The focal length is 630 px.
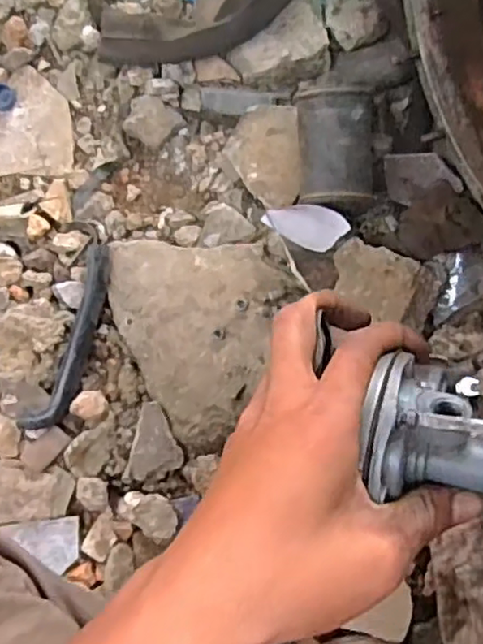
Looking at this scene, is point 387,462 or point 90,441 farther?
point 90,441

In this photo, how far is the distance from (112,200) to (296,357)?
48.7 centimetres

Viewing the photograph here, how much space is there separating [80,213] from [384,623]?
0.514 metres

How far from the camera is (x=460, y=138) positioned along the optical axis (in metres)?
0.573

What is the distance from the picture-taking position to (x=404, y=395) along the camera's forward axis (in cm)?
26.5

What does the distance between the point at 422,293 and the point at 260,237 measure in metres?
0.177

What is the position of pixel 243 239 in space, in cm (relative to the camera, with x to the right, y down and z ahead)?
(0.3, -8.9, 66.8)

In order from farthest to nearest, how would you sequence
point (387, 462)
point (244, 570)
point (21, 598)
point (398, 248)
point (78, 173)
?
1. point (78, 173)
2. point (398, 248)
3. point (21, 598)
4. point (387, 462)
5. point (244, 570)

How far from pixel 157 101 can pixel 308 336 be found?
0.487m

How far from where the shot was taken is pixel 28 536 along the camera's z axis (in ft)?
2.179

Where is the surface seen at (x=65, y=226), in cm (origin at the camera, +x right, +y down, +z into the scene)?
(-19.5, -10.6, 69.9)

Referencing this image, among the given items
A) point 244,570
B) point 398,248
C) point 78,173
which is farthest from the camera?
point 78,173

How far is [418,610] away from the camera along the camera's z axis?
0.599 m

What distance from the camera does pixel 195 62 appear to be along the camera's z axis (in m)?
0.686

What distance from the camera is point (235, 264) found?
0.654 metres

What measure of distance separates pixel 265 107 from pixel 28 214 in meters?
0.285

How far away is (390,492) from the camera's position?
0.257m

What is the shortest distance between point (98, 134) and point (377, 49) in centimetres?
32.1

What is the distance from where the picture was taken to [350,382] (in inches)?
9.99

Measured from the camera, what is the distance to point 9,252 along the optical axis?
0.706 metres

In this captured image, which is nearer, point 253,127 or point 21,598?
point 21,598

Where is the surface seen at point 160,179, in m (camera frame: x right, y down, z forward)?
(-0.093, -0.164, 0.714)

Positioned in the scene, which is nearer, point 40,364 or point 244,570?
point 244,570
